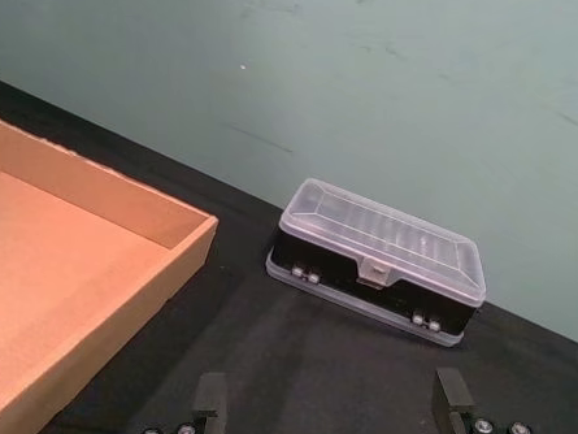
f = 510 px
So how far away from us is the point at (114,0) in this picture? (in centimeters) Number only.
76.3
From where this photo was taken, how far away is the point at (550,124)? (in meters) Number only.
0.622
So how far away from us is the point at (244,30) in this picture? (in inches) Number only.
28.0
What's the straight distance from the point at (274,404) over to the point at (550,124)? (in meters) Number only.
0.519
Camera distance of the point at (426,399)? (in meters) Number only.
0.327
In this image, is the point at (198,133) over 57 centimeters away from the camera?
Yes
